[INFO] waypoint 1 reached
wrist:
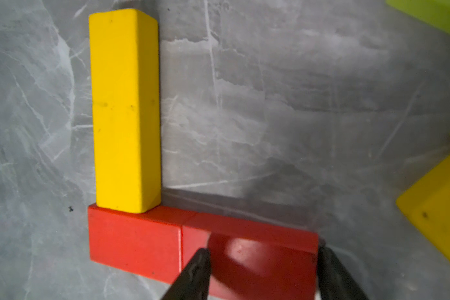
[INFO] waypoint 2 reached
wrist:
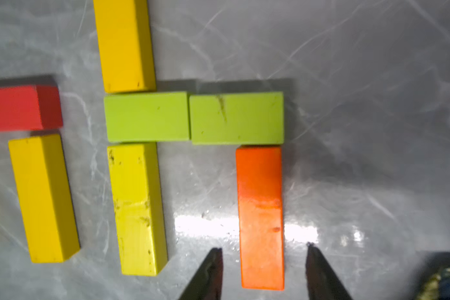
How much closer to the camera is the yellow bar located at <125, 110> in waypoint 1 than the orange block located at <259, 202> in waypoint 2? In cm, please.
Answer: 3.7
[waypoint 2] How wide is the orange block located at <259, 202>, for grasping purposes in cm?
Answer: 2.9
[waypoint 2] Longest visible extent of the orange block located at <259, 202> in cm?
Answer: 9.0
